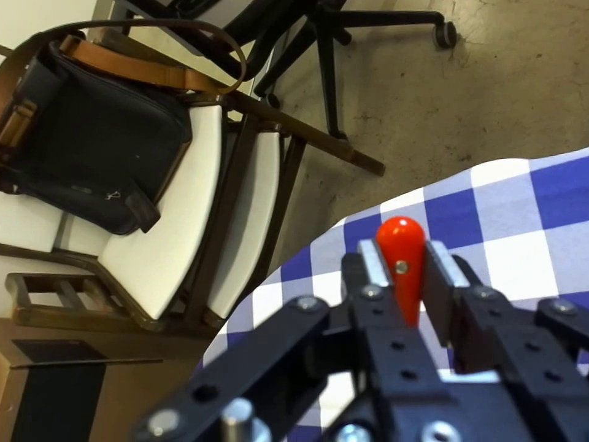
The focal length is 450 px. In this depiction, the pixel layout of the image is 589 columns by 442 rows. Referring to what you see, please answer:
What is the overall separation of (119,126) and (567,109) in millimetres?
994

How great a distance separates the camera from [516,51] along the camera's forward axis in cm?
112.0

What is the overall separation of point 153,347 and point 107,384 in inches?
4.58

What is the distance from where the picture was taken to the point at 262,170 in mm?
1024

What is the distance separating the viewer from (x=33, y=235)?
1149 millimetres

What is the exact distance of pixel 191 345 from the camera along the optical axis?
3.554 ft

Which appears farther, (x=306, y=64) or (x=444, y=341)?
(x=306, y=64)

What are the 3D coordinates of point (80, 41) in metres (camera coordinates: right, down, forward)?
(-0.392, -0.329, 0.845)

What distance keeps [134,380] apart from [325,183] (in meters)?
0.81

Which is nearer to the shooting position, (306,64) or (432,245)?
(432,245)

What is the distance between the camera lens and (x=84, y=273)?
1164 millimetres

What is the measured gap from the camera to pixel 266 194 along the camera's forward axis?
1.01 meters

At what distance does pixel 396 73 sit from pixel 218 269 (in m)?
0.81

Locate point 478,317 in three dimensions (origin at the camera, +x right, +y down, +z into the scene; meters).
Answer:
(0.049, 0.026, 0.117)

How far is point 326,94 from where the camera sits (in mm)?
1399

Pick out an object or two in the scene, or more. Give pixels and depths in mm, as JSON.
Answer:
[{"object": "black bag", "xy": [101, 135], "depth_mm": 957}, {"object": "white-seated chair", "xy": [164, 258], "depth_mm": 954}]

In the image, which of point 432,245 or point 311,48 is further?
point 311,48

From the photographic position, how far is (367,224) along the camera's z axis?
40.6 centimetres
